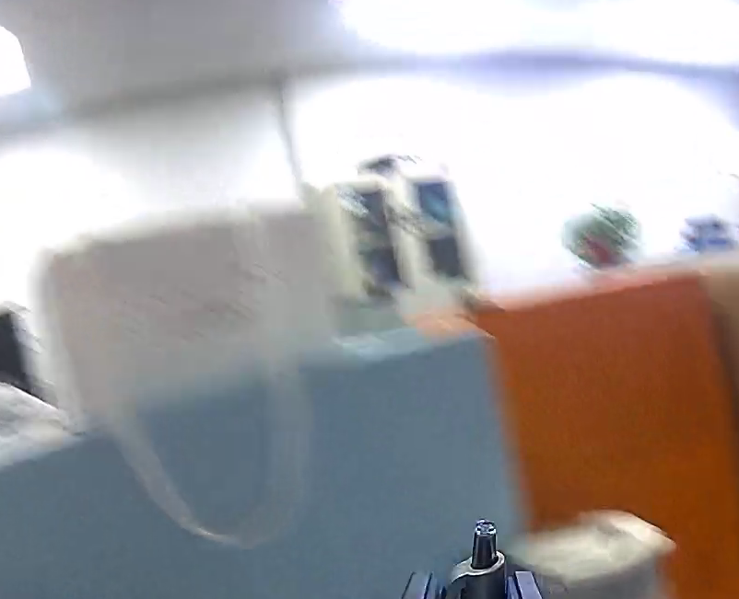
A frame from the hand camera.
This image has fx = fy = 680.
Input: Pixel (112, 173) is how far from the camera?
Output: ~3.77 m
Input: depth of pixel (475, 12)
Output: ~3.73 m
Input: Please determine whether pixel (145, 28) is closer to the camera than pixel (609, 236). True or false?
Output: true
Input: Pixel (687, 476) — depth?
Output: ~0.45 m
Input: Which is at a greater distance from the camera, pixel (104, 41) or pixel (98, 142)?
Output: pixel (98, 142)
